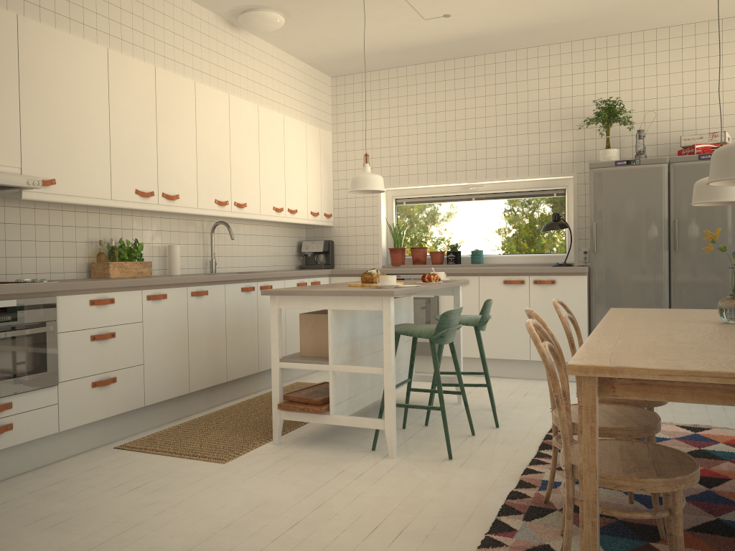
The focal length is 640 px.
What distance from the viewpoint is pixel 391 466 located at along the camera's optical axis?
3134 mm

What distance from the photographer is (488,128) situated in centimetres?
588

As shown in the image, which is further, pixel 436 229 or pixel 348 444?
pixel 436 229

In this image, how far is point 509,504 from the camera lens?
257 centimetres

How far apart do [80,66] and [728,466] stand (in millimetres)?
4018

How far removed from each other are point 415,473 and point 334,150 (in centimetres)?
418

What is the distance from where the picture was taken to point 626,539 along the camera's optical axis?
2.26 metres

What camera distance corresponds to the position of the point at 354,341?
367 centimetres

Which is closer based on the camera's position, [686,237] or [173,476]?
[173,476]

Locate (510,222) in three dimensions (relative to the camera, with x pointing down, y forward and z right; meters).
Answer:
(-0.46, 6.00, 1.35)

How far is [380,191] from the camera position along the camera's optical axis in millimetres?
4027

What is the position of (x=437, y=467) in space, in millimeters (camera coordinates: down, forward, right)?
(962, 3112, 342)

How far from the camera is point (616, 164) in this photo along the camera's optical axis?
4968 millimetres

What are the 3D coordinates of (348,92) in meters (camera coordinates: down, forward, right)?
(-1.81, 6.45, -0.19)

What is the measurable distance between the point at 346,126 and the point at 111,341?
3.67m

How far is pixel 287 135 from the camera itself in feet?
18.8

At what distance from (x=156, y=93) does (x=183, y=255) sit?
1.28 meters

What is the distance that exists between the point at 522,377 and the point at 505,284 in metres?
0.79

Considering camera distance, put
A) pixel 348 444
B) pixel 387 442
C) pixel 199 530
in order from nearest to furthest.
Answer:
pixel 199 530, pixel 387 442, pixel 348 444

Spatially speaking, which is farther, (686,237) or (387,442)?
(686,237)

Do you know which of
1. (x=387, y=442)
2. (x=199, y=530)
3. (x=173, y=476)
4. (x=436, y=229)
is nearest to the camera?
(x=199, y=530)

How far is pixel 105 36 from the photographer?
151 inches

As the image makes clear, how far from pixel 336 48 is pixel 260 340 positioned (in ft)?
8.78
